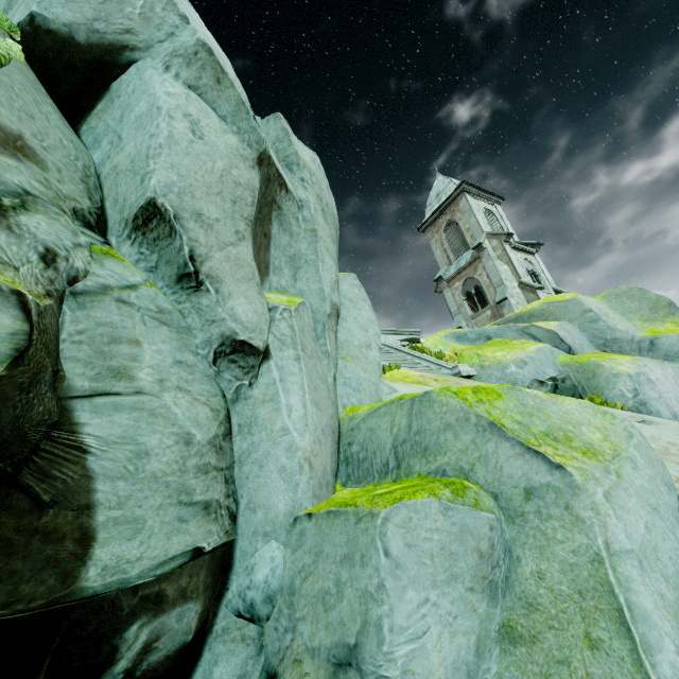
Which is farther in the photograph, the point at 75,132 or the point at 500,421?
the point at 75,132

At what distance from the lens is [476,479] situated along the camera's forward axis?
2.57 metres

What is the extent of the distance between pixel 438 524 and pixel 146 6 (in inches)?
187

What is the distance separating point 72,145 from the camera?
2604 mm

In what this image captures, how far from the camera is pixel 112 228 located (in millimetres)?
2643

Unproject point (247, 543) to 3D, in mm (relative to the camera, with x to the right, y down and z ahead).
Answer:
(-685, 1525, 2535)

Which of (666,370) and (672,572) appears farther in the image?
(666,370)

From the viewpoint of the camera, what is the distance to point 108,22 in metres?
2.89

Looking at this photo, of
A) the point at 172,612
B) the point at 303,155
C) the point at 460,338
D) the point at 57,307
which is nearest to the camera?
the point at 57,307

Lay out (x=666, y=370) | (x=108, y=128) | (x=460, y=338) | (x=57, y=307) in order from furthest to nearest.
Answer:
(x=460, y=338) > (x=666, y=370) > (x=108, y=128) > (x=57, y=307)

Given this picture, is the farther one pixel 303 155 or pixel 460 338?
pixel 460 338

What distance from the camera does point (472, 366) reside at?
12703mm

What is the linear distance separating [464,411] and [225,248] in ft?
7.95

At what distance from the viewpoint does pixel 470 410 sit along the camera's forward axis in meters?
2.85

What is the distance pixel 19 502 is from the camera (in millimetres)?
1626

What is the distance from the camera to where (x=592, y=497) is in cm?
217

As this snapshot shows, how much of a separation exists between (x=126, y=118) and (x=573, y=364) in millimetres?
13821

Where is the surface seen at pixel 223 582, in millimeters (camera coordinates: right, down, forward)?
(-853, 1787, 2492)

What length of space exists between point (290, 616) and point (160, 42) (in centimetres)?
474

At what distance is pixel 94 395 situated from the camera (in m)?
1.85

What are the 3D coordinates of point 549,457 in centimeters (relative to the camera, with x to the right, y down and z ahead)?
(146, 82, 237)

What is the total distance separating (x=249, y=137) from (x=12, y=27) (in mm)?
1675

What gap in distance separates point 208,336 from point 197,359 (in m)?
0.19
